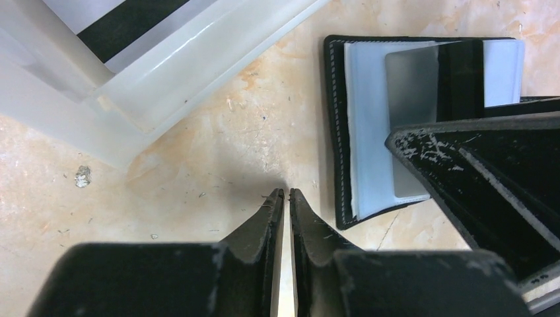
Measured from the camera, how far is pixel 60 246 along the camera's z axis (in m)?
0.11

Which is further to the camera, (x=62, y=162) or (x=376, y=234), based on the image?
(x=376, y=234)

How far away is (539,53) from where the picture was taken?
0.642 ft

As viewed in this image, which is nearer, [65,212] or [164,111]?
[164,111]

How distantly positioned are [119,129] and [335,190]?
10.7 centimetres

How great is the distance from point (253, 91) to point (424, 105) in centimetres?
9.1

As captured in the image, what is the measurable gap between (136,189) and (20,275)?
53mm

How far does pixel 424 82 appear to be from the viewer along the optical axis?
149 mm

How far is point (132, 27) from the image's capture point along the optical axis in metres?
0.11

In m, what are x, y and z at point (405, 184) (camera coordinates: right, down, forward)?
(0.067, 0.014, 0.157)

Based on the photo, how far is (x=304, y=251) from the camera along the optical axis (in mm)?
72

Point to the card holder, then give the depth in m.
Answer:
(370, 133), 0.143 m

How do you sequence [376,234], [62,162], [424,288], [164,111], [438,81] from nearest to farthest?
[424,288]
[164,111]
[62,162]
[438,81]
[376,234]

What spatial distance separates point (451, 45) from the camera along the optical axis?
0.493 feet

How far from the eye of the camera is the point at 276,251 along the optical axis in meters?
0.07

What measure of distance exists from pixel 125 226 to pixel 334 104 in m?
0.11

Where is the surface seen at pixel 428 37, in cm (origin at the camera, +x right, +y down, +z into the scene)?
(7.9, -6.6, 15.5)

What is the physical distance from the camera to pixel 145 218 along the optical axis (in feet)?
0.41
